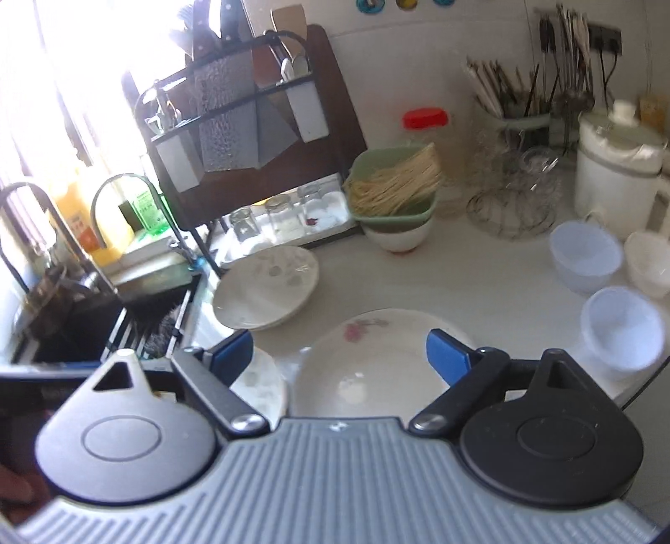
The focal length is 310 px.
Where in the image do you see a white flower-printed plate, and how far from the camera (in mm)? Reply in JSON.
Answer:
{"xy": [377, 364], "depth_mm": 345}

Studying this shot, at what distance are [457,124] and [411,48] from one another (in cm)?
18.4

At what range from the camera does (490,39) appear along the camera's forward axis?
49.0 cm

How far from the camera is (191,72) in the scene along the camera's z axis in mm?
358

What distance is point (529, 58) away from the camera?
511mm

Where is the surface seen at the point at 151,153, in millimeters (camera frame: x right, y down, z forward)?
(-299, -166, 405)

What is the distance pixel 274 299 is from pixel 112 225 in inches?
23.00

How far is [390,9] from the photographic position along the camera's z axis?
456 mm

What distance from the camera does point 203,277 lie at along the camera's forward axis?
601 millimetres

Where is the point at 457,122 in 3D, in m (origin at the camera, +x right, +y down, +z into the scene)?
(0.242, -0.272, 0.545)

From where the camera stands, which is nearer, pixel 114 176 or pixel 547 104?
pixel 114 176

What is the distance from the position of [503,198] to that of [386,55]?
367 millimetres

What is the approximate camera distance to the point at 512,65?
52.4cm

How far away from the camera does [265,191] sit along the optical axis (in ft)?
1.820

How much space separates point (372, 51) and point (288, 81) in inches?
9.10

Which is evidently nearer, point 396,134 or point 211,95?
point 211,95

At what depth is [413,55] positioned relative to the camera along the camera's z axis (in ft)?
1.689

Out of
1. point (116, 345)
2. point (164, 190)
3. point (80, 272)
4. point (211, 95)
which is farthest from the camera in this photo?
point (80, 272)
